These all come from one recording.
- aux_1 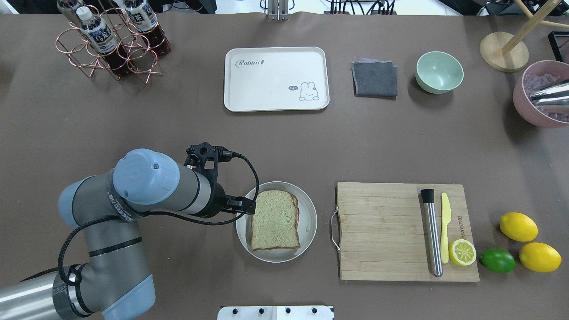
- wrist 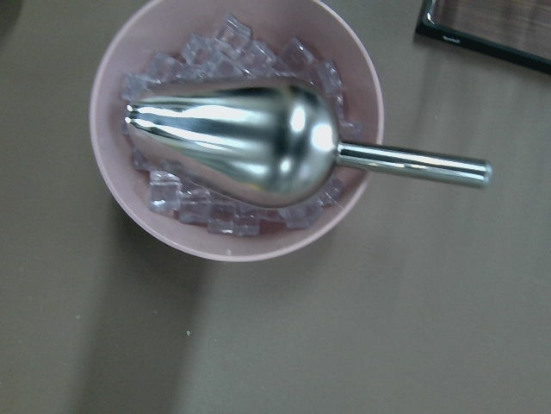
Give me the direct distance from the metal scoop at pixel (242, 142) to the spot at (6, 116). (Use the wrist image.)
244 mm
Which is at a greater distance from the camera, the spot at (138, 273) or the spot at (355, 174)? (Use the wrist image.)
The spot at (138, 273)
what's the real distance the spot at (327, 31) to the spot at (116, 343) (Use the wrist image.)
318 mm
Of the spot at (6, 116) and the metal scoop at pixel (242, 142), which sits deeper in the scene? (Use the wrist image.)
The spot at (6, 116)
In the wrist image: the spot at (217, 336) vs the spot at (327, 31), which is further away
The spot at (217, 336)
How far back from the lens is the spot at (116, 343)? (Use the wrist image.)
356 mm
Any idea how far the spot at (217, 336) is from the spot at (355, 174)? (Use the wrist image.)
194 mm
